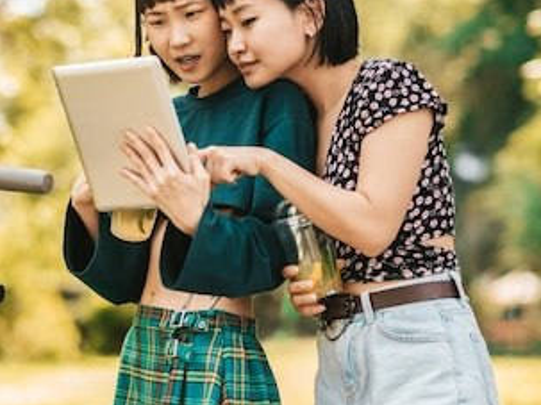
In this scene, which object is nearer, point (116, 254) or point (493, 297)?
point (116, 254)

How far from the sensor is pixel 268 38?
2.66m

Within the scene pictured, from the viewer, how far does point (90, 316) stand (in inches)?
800

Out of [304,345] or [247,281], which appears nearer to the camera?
[247,281]

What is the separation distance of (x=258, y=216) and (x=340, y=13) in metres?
0.42

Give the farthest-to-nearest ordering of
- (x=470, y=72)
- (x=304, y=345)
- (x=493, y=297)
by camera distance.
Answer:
(x=493, y=297)
(x=470, y=72)
(x=304, y=345)

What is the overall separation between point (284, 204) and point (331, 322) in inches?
9.6

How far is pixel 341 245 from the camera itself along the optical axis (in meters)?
2.71

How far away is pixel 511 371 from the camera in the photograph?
1416 cm

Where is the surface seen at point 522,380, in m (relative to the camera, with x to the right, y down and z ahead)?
(2.17, 1.54, 12.84)

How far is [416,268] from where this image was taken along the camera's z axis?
267cm

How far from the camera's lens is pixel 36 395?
1176 centimetres

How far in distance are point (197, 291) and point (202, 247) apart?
0.34 ft

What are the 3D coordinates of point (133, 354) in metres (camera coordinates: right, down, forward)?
(-0.27, 0.30, 2.84)

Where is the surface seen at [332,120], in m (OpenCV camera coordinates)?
(0.12, -0.16, 2.78)

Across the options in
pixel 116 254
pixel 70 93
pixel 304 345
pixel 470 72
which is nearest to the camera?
pixel 70 93

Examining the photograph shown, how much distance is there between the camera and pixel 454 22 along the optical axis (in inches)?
1175

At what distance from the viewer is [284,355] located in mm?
15596

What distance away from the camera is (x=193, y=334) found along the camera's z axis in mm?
2754

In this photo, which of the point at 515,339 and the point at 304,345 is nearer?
the point at 304,345

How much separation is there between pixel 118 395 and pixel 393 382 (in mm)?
589

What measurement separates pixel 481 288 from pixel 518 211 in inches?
333

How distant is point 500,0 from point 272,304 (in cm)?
584
